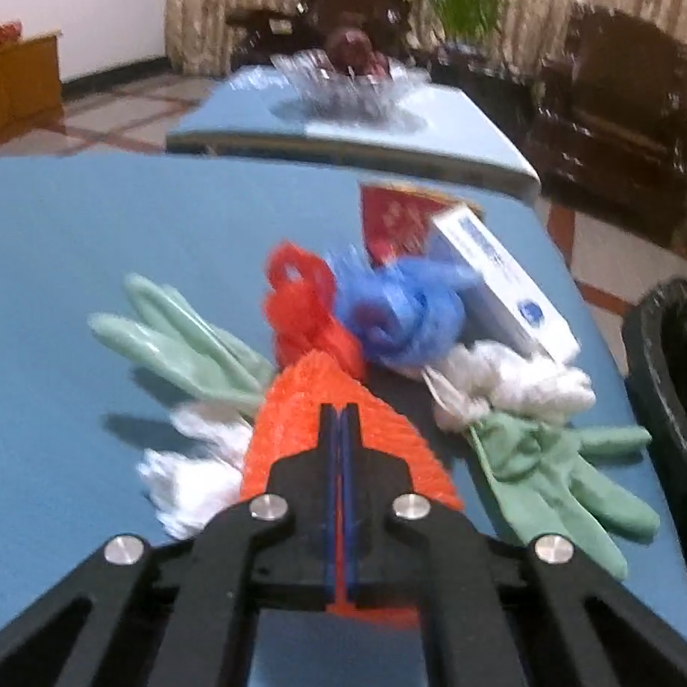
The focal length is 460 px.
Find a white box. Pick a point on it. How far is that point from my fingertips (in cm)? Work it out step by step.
Where the fingertips would meet: at (335, 426), depth: about 13.1 cm
White box: at (506, 304), depth: about 26.6 cm
Ahead = object depth - fingertip depth = 26.6 - 13.1 = 13.5 cm
Right of the fingertips: about 10.4 cm
Down from the fingertips: about -3.6 cm
Total distance = sqrt(ahead^2 + right^2 + down^2) = sqrt(13.5^2 + 10.4^2 + (-3.6)^2) = 17.4 cm
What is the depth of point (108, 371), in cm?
27.0
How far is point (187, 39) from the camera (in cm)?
325.3
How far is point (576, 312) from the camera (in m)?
0.366
